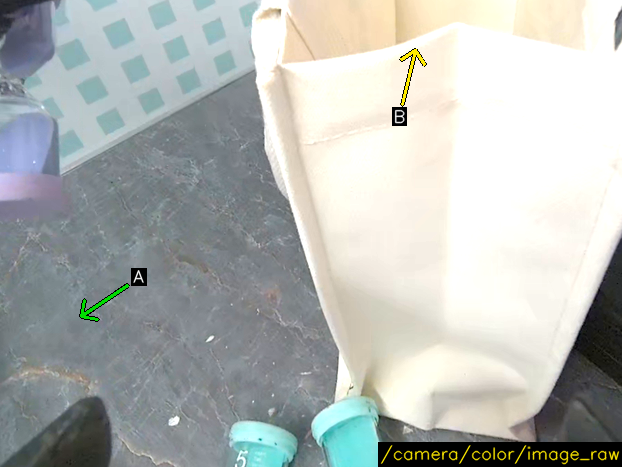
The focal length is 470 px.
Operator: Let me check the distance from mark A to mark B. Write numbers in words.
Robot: Forty centimetres.
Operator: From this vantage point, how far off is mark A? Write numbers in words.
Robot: Forty-four centimetres.
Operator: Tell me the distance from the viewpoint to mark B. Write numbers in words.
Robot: Fourteen centimetres.
